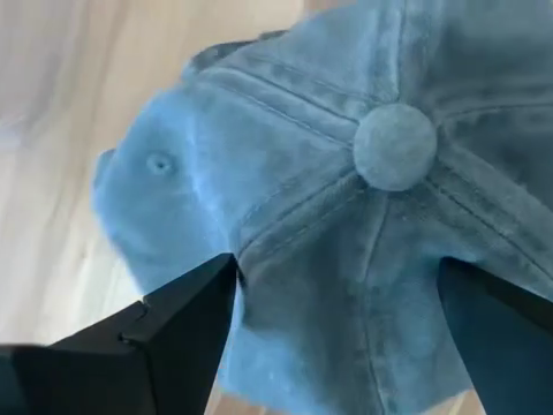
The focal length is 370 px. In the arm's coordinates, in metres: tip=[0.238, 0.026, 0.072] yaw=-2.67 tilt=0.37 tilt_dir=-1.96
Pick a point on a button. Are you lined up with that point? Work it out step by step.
Button: at (396, 146)
Going straight down, the gripper lands at: (346, 276)
Gap right in the image ≈ 0.009 m
Gap up in the image ≈ 0.037 m
Image right, in the arm's axes = (cos(yaw), sin(yaw)) = (cos(-2.67), sin(-2.67)) = (-0.891, -0.454)
Image up, in the arm's axes = (-sin(yaw), cos(yaw)) = (0.454, -0.891)
Move = gap right * image right + gap up * image up = 0.009 * (-0.891, -0.454) + 0.037 * (0.454, -0.891) = (0.009, -0.037) m
Goal = tip + move = (0.238, 0.026) + (0.009, -0.037) = (0.247, -0.011) m
Length of the move = sqrt(0.009^2 + (-0.037)^2) = 0.038 m
Lined up (within 0.02 m)? 0.038 >= 0.02, so no
